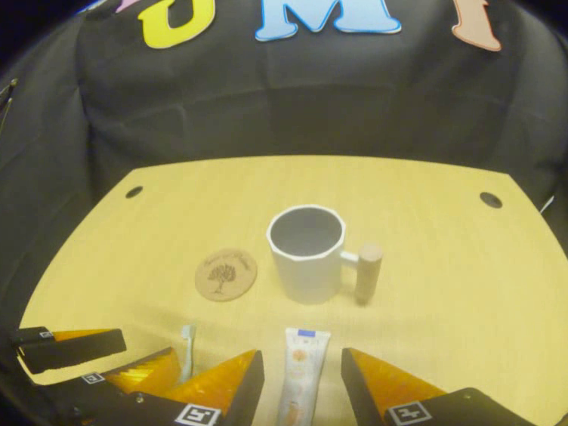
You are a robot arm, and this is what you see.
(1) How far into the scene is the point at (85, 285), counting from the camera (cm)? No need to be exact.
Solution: 32cm
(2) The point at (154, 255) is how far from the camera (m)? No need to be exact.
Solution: 0.37m
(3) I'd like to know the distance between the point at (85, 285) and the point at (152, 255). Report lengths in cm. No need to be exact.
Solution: 16cm
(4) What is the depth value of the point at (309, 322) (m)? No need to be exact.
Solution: 0.25m
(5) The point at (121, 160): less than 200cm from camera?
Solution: Yes
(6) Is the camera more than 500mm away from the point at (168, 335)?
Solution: No
